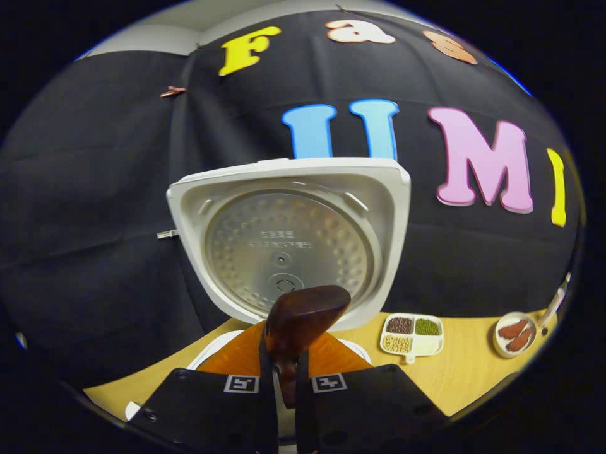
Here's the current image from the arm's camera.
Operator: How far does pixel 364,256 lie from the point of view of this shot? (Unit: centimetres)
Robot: About 19.6cm.
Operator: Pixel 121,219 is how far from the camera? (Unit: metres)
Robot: About 0.549m.
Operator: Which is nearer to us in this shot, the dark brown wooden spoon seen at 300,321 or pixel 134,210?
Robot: The dark brown wooden spoon seen at 300,321.
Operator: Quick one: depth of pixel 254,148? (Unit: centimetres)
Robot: About 62.8cm.
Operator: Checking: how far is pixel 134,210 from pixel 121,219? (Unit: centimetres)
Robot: About 7.1cm.
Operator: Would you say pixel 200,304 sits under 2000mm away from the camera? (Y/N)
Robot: Y.
